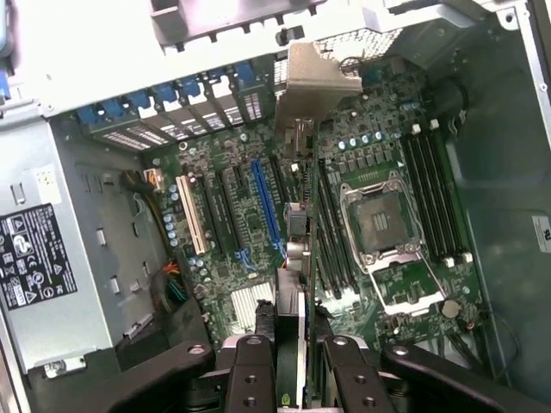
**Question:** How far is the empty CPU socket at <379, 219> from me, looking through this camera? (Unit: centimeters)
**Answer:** 37.2 cm

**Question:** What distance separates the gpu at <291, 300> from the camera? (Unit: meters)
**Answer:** 0.139 m

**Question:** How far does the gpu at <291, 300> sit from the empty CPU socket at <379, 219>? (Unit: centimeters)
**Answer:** 25.8 cm

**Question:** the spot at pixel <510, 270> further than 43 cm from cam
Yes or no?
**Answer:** no

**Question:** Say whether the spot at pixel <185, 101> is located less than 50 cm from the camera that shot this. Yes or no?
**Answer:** yes

